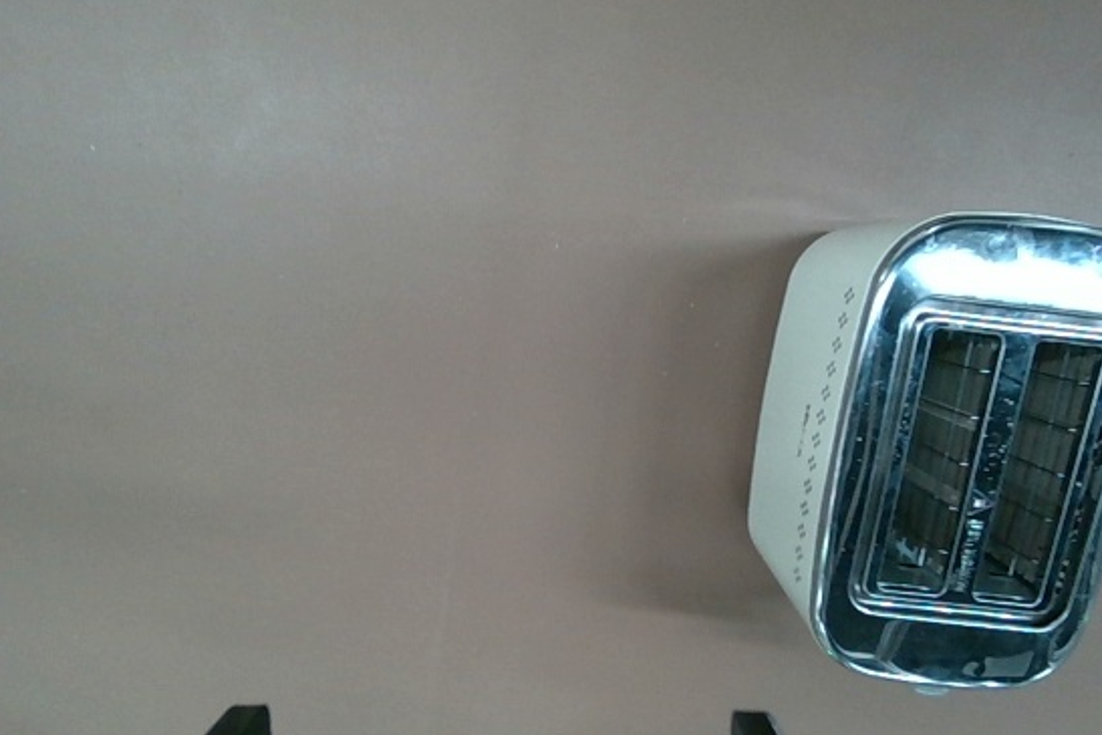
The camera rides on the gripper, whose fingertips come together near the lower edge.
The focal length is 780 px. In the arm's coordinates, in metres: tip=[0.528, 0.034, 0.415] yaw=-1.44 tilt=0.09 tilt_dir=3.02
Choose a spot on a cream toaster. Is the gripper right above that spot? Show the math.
Cream toaster: pixel (968, 442)
Spot straight below the gripper: (550, 412)
Gap right in the image ≈ 0.225 m
Gap up in the image ≈ 0.009 m, ignoring height (the point only appears below the landing spot because of the viewpoint)
Image right, in the arm's axes = (cos(yaw), sin(yaw)) = (cos(-1.44), sin(-1.44)) = (0.130, -0.991)
Image up, in the arm's axes = (-sin(yaw), cos(yaw)) = (0.991, 0.130)
Move = gap right * image right + gap up * image up = 0.225 * (0.130, -0.991) + 0.009 * (0.991, 0.130) = (0.038, -0.222) m
New position = tip + move = (0.528, 0.034) + (0.038, -0.222) = (0.566, -0.188) m
Distance to move = sqrt(0.038^2 + (-0.222)^2) = 0.225 m
Lined up (within 0.02 m)? 0.225 >= 0.02, so no
